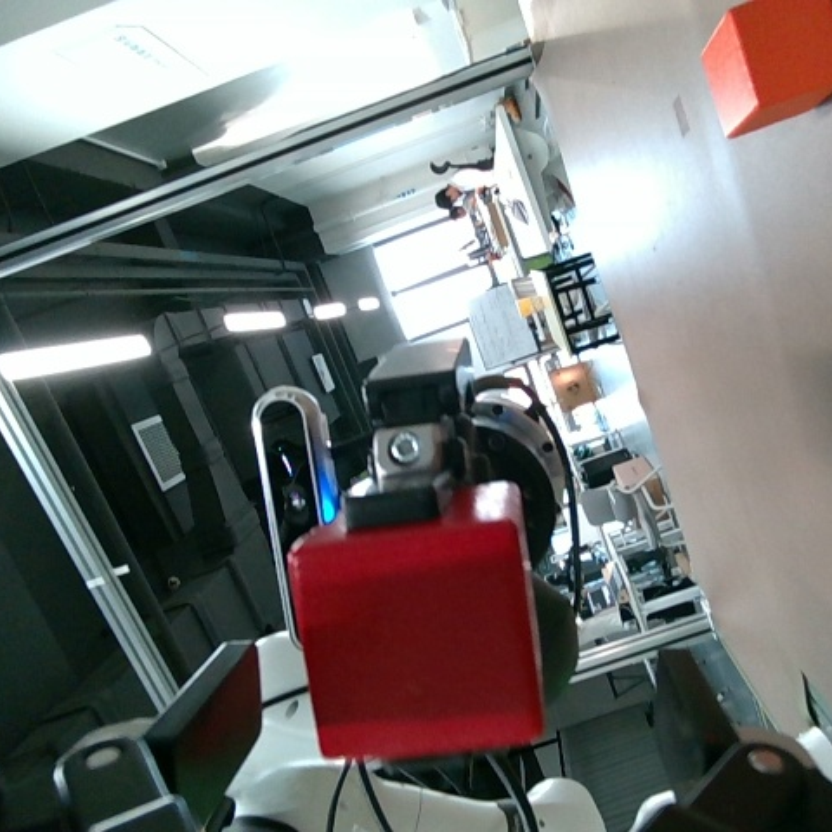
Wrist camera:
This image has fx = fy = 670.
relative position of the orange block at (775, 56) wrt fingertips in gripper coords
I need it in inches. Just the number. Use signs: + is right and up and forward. +5.5, +8.4, +6.9
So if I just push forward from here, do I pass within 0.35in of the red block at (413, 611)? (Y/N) N
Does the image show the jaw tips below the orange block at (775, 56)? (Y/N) Y
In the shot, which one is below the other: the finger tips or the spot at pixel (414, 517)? the finger tips
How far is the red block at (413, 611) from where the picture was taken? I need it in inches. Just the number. 8.4
